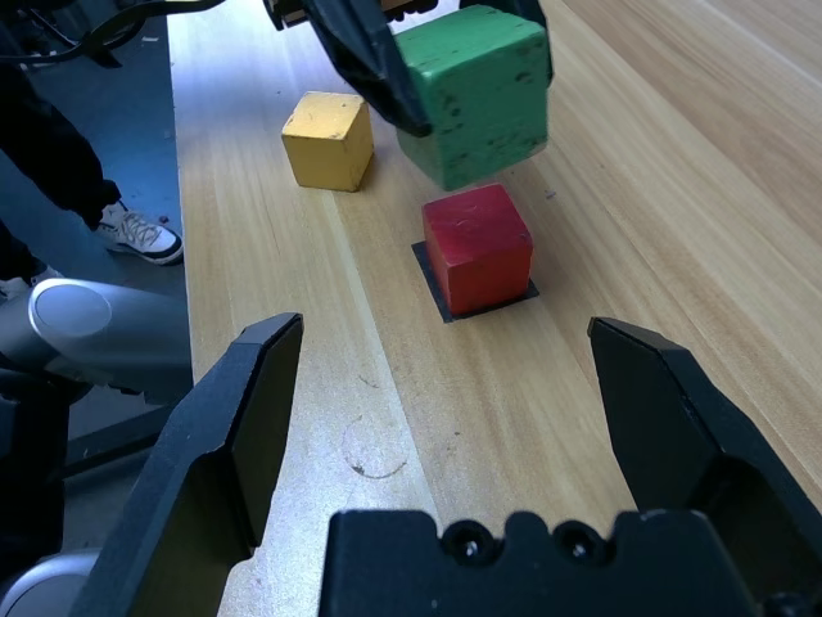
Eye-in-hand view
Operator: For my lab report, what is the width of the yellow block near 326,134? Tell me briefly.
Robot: About 5.7 cm across.
